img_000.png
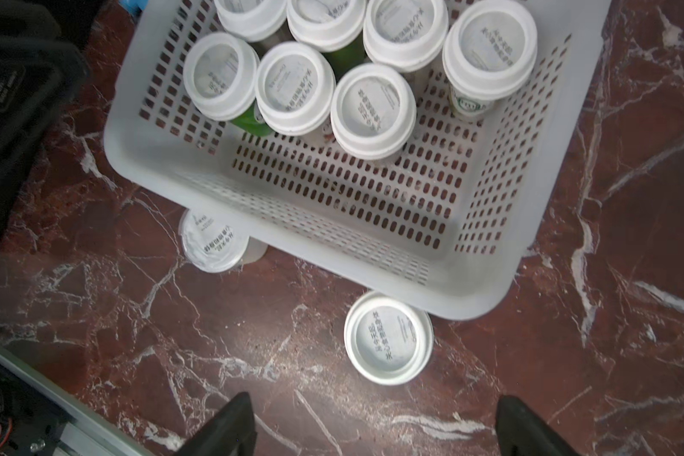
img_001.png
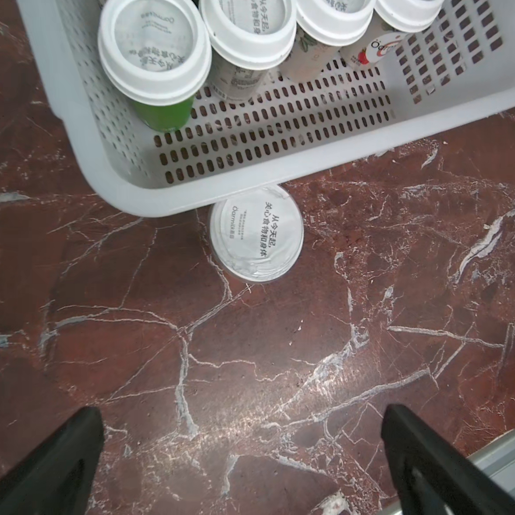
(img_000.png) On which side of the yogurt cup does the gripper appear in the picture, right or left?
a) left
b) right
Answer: a) left
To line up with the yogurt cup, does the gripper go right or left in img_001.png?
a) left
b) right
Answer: a) left
